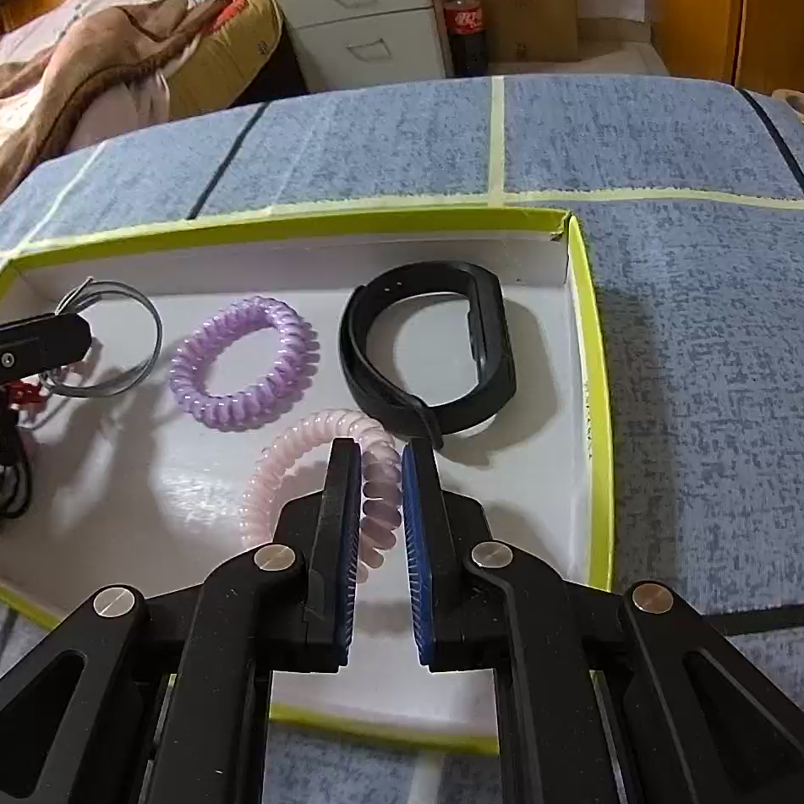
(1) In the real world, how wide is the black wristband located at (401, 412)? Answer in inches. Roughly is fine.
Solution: 2 in
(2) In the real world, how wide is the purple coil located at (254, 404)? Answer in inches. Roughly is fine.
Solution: 2 in
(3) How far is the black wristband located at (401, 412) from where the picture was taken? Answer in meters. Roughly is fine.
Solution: 0.14 m
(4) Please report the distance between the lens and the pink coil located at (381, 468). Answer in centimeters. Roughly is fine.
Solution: 13 cm
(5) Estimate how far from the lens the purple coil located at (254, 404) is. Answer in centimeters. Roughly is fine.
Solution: 17 cm
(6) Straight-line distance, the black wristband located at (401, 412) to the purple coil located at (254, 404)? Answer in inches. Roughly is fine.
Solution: 2 in
